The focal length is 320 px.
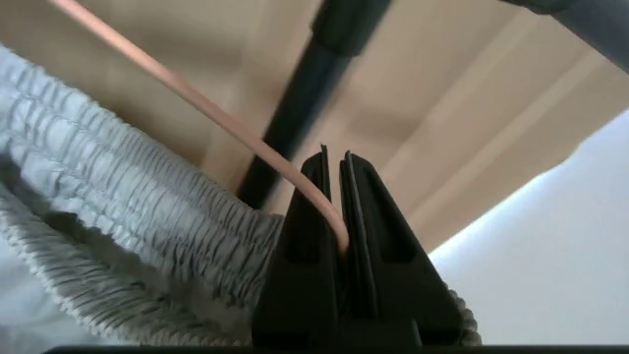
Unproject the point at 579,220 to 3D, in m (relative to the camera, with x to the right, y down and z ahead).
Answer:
(0.578, 0.091, 0.682)

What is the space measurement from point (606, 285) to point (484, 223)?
26.2cm

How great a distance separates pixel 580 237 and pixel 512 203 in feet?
0.482

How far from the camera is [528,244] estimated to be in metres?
0.761

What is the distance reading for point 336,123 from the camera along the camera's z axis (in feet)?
1.540

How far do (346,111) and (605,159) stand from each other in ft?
1.896

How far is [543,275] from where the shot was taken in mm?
743

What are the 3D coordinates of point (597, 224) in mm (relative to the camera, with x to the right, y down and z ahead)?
(597, 97, 660)

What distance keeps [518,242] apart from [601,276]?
0.162 m

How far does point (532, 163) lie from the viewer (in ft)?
2.275

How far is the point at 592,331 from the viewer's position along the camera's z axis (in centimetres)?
68.3

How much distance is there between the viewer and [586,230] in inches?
26.58

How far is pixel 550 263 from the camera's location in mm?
729

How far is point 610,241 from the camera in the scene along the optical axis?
2.123ft

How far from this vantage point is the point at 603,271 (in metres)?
0.660

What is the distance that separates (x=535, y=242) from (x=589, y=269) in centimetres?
10.8

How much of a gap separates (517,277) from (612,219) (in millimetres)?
240

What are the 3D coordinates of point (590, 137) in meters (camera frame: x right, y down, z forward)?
(0.576, -0.086, 0.653)
